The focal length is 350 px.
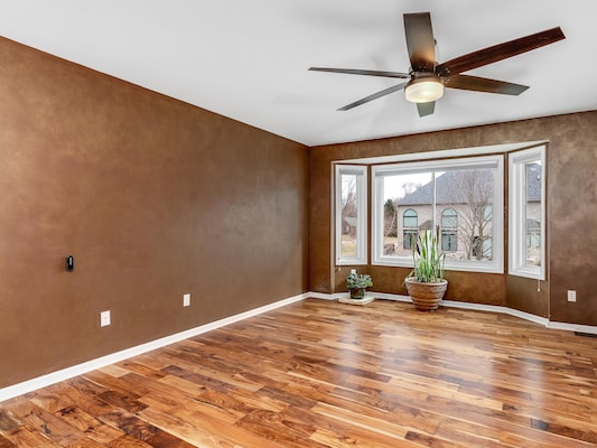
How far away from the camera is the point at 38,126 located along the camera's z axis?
8.74 feet

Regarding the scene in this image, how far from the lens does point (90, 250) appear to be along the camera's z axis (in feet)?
9.63

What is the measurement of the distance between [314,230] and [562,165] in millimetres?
3318

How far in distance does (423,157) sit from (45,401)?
482 cm

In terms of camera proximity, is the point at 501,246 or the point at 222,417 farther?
the point at 501,246

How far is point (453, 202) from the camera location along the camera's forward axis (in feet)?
16.4

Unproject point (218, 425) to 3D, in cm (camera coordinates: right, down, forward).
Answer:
(-46, 117, 207)

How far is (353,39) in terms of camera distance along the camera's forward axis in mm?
2352

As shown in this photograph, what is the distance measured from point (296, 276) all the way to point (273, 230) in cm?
88

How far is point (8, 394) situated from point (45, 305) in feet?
1.96

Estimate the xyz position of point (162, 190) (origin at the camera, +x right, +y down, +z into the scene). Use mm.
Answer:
(-1290, -315, 3481)

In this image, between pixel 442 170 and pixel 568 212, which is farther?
pixel 442 170

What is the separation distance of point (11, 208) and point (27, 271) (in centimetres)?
44

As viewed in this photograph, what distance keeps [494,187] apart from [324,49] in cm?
337

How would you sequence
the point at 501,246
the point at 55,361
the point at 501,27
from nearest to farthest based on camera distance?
1. the point at 501,27
2. the point at 55,361
3. the point at 501,246

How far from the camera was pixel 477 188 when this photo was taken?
15.8 ft

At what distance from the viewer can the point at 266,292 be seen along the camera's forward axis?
472cm

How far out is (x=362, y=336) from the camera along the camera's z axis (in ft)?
11.7

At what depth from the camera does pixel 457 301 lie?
481 cm

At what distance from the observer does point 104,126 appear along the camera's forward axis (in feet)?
9.97

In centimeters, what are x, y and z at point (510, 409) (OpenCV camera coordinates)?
(133, 116, 211)

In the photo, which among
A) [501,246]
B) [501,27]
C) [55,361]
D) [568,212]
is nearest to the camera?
[501,27]

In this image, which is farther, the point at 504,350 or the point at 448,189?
the point at 448,189
